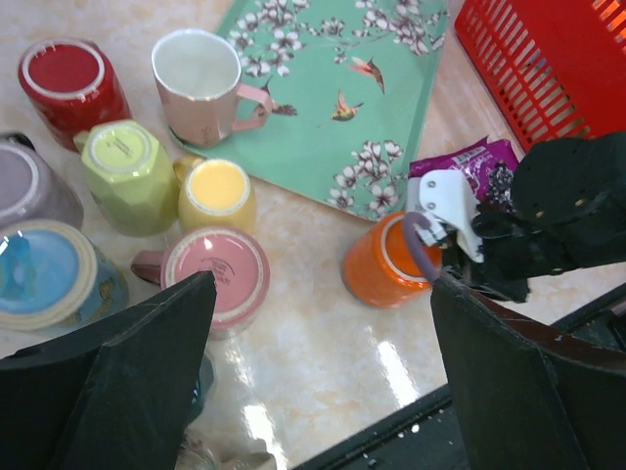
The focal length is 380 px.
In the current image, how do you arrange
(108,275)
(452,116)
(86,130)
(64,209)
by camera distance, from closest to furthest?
(108,275)
(64,209)
(86,130)
(452,116)

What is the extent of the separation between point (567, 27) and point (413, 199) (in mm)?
351

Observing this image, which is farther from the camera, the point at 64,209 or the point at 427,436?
the point at 427,436

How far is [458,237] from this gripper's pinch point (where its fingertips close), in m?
0.193

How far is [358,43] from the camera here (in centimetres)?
57.2

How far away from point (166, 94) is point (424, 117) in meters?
0.353

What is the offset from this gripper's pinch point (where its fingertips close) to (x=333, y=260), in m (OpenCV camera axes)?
(0.017, 0.011, 0.305)

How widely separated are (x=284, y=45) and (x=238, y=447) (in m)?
0.505

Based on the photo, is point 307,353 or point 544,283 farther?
point 544,283

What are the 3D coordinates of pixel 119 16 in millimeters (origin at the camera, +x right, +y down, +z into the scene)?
(-261, -289, 497)

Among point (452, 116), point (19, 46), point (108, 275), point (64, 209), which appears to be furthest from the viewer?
point (452, 116)

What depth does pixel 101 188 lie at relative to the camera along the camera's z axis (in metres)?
0.324

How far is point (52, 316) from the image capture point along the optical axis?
0.271m

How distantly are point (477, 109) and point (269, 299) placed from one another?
43.6cm

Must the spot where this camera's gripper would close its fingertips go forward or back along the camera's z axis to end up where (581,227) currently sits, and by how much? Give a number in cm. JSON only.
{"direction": "forward", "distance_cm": 8.6}

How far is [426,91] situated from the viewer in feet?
1.871

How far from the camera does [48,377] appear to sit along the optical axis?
0.061m

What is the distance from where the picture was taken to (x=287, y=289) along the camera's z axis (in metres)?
0.431

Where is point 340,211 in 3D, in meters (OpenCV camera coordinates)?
(0.028, -0.029, 0.476)

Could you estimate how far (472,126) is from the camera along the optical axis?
0.575m

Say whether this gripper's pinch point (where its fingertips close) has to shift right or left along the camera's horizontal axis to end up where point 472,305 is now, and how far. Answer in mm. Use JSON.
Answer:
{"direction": "right", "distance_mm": 43}

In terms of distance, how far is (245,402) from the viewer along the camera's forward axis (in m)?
0.383

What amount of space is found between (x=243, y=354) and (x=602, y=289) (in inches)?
19.58

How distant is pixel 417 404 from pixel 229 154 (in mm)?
362

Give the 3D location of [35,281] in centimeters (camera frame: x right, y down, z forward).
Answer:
(-20.5, 3.3, 27.5)

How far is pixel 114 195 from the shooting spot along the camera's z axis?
1.074ft
